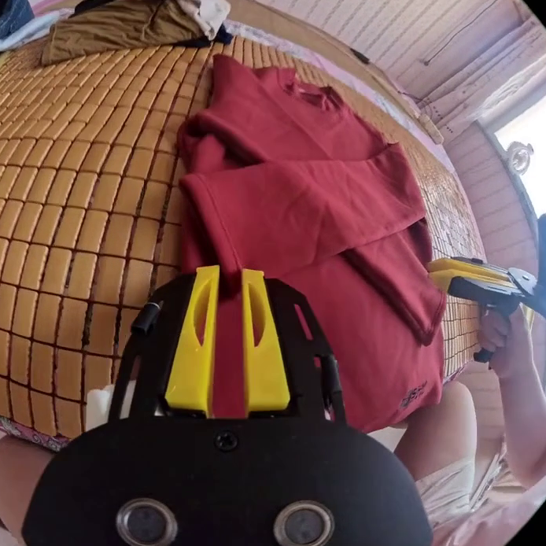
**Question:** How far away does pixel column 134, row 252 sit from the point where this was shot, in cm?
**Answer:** 15.4

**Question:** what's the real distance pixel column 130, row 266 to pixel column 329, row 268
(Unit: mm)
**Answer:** 193

